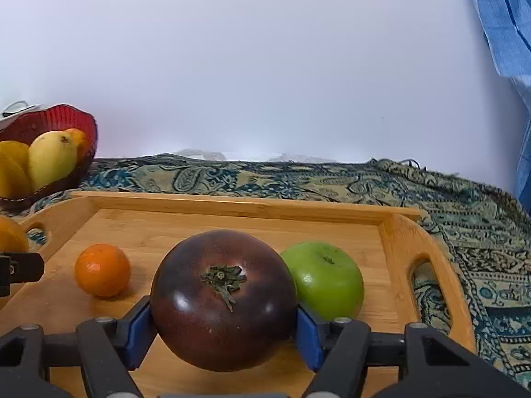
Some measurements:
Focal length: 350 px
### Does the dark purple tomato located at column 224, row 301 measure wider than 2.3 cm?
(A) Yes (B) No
A

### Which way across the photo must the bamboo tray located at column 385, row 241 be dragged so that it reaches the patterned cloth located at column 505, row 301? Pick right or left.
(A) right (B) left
A

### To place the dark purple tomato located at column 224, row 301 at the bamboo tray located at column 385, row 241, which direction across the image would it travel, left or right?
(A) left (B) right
B

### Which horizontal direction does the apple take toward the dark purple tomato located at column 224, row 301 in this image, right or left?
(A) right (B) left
B

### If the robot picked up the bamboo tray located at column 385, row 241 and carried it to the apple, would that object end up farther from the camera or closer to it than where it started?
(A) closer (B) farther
A

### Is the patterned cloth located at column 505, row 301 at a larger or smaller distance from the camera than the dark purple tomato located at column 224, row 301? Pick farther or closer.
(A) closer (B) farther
B

